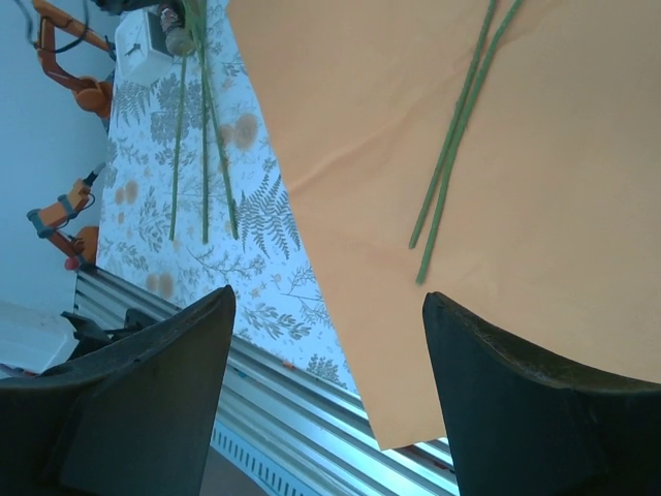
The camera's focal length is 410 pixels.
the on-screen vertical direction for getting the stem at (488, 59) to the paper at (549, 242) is down
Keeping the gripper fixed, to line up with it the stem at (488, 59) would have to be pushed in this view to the left.
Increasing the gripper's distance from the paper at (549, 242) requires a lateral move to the left.
